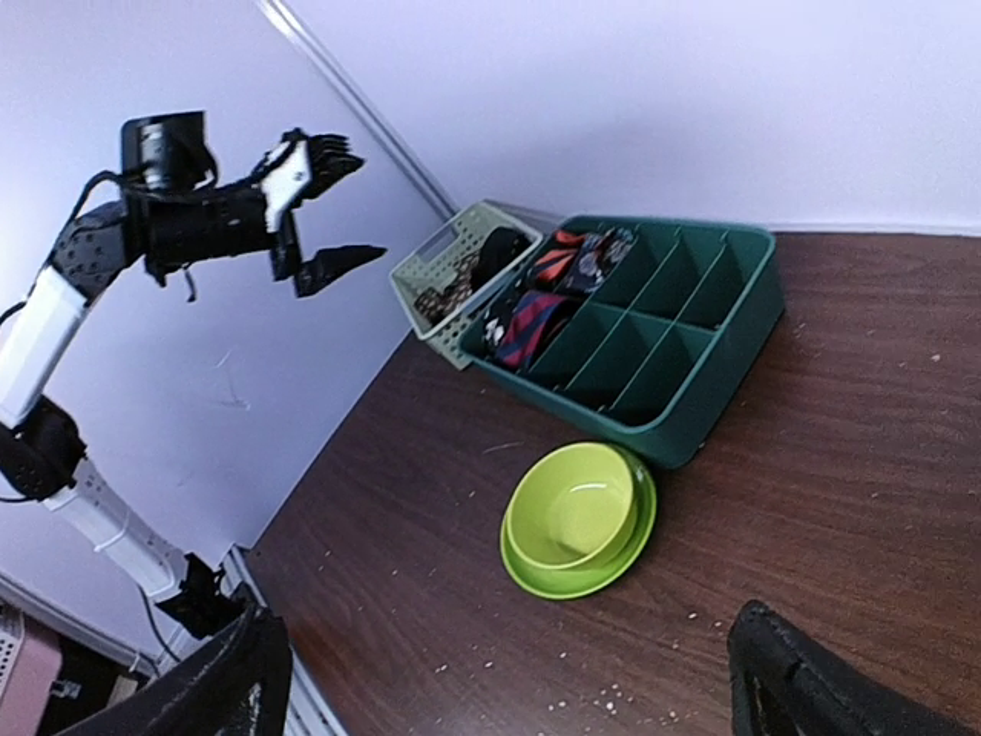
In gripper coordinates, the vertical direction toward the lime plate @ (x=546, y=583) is down.
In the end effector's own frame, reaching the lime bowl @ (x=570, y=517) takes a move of 6 cm right, 21 cm down and 29 cm forward.
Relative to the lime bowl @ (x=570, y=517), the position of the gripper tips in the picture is lower.
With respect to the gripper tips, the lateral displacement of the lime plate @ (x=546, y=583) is 4 cm right.
